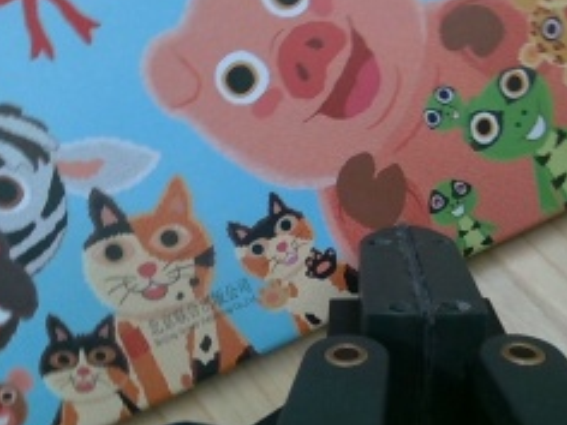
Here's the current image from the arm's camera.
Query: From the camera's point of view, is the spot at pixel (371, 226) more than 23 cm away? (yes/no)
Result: no
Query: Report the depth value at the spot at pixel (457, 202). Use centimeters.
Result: 11 cm
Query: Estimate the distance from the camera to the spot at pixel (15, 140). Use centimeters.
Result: 10 cm
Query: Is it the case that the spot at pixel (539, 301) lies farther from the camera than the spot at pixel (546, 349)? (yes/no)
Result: yes
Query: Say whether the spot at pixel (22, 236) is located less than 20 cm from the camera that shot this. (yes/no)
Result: yes
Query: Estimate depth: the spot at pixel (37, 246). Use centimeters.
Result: 10 cm
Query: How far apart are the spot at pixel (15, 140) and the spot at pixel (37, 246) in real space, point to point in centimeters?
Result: 2 cm
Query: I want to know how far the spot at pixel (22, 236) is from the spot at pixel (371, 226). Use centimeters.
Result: 6 cm
